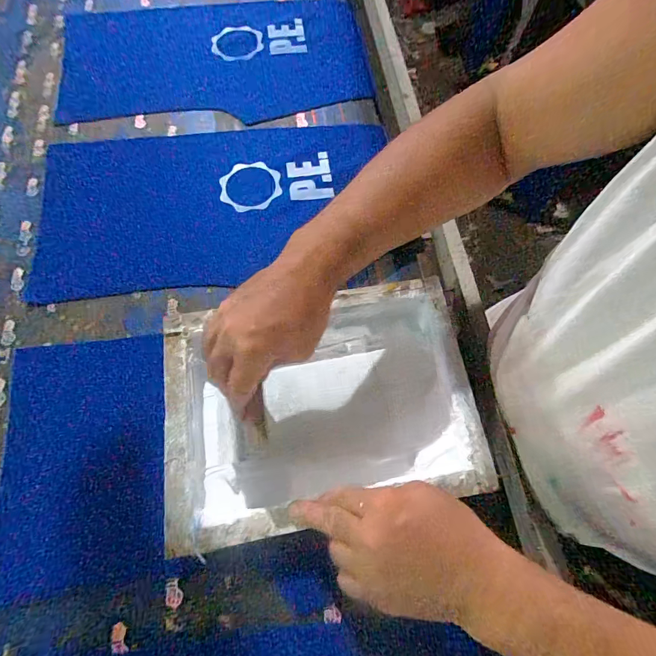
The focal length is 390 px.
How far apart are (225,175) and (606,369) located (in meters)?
0.52

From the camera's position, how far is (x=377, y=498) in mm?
310

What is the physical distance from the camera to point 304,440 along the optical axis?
0.43 m

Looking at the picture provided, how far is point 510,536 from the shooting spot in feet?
1.16

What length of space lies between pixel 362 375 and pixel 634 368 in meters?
0.26

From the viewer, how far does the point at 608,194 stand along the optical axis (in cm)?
25.6

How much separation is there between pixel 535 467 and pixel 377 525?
180mm

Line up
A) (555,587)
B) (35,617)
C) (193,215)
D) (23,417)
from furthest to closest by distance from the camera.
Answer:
(193,215)
(23,417)
(35,617)
(555,587)

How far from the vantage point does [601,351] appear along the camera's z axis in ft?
0.90

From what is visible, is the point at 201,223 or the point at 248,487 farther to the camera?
the point at 201,223

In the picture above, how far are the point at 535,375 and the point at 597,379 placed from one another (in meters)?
0.06

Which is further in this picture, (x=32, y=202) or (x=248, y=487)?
(x=32, y=202)

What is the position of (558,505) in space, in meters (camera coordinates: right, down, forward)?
(0.214, 0.164, 0.357)

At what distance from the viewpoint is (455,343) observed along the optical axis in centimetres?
43.8

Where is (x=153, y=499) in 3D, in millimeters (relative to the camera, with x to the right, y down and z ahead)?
(-191, 187, 421)

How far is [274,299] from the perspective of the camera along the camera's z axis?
0.32 meters

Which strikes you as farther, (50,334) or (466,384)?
(50,334)

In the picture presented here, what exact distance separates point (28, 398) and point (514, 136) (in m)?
0.58

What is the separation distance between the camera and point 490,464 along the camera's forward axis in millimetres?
382

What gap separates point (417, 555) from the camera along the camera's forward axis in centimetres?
28.1

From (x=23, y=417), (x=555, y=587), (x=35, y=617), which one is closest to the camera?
(x=555, y=587)

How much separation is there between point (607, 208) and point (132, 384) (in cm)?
49.9

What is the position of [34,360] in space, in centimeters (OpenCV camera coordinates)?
(-35.7, 4.0, 47.0)
